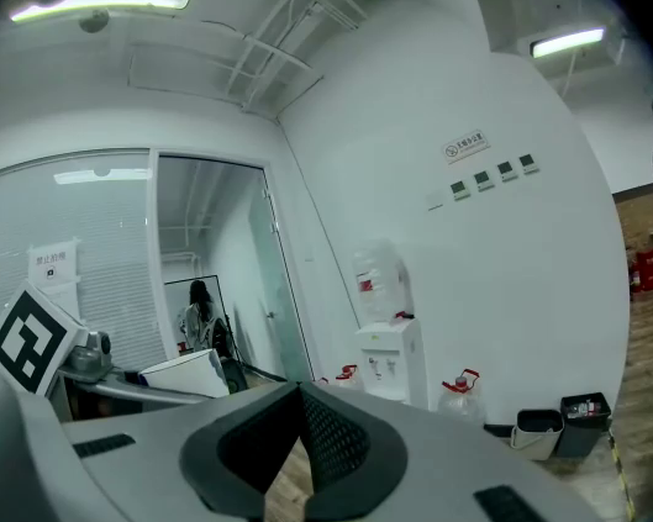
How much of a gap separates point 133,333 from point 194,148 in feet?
4.451

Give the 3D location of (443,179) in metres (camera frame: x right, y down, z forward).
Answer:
(0.646, -0.455, 0.931)

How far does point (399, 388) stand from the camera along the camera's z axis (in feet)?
2.895

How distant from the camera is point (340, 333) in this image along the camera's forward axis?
4.780 feet

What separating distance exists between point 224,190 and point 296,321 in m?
2.843

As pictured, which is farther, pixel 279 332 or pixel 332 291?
pixel 279 332

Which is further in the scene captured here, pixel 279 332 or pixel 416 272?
pixel 279 332

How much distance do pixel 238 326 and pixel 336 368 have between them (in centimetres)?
227.7

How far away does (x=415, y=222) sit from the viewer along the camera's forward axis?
1.060 meters

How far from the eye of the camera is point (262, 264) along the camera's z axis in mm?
2213

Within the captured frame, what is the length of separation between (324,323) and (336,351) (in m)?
0.273

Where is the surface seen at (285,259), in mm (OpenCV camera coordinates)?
(-315, -12, 1425)

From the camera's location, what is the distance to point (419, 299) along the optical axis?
3.482 feet

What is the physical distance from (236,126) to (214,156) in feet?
1.593

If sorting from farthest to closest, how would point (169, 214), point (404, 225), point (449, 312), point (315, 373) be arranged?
point (169, 214) > point (315, 373) > point (404, 225) > point (449, 312)

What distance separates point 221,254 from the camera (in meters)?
3.214

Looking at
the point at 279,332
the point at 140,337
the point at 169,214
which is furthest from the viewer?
the point at 169,214

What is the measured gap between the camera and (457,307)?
0.916 m

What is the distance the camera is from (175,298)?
187.2cm

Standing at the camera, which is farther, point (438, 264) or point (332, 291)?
point (332, 291)

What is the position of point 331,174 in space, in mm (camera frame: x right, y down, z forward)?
(47, -681, 1427)

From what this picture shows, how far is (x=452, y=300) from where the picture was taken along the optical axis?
0.936 meters

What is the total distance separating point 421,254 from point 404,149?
2.113 feet
